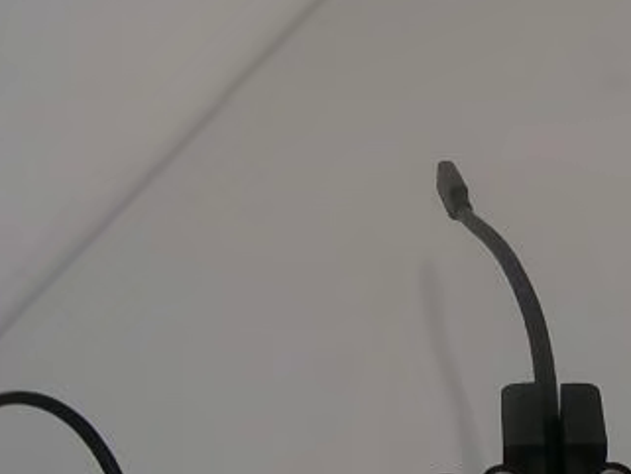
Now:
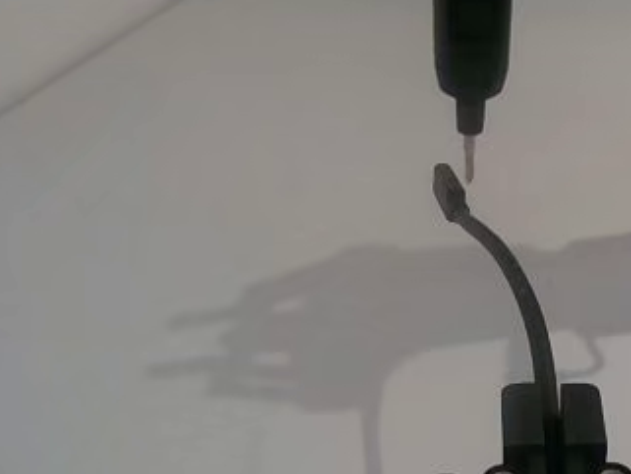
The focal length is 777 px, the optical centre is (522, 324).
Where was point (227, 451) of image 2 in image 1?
hidden
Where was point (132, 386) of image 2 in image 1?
[455, 330]
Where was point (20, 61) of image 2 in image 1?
out of view
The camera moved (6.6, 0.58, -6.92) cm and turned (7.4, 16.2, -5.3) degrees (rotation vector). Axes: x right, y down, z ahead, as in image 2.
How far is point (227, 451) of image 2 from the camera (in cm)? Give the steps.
Match in image 1: hidden, so can't triangulate
Depth: about 31.2 cm
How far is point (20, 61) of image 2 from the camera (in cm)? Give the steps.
Match in image 1: out of view, so can't triangulate
Depth: about 58.4 cm
